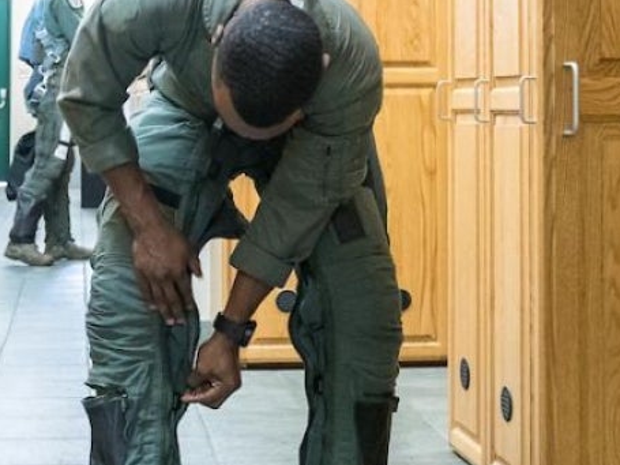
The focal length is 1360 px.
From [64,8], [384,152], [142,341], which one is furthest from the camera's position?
[64,8]

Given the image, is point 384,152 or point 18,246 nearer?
point 384,152

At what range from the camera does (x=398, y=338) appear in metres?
2.67

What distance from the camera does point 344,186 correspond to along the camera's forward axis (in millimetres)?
2351

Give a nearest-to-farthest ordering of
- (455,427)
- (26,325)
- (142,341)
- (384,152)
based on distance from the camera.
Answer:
(142,341) → (455,427) → (384,152) → (26,325)

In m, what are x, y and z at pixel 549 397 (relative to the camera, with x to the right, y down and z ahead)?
(0.34, 0.23, 1.97)

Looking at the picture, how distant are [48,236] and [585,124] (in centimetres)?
674

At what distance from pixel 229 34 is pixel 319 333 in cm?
76

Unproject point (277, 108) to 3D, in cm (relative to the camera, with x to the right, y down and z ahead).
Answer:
(-5, -19, 209)

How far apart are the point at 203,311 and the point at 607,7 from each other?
4.12 m

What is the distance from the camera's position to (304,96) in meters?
2.10

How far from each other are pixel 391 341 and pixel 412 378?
2.38m

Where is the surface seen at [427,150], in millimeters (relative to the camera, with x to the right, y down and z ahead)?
(425, -299, 4963)

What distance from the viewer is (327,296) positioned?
261 centimetres

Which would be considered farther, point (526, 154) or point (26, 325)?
point (26, 325)

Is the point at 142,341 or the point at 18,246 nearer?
the point at 142,341

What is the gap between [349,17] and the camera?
2370mm

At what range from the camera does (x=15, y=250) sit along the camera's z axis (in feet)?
27.1

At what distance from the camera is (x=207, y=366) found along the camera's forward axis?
8.05ft

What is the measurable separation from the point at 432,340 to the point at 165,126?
9.03ft

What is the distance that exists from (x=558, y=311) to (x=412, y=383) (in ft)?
9.69

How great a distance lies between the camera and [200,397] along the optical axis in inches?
97.7

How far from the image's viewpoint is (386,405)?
2.63 m
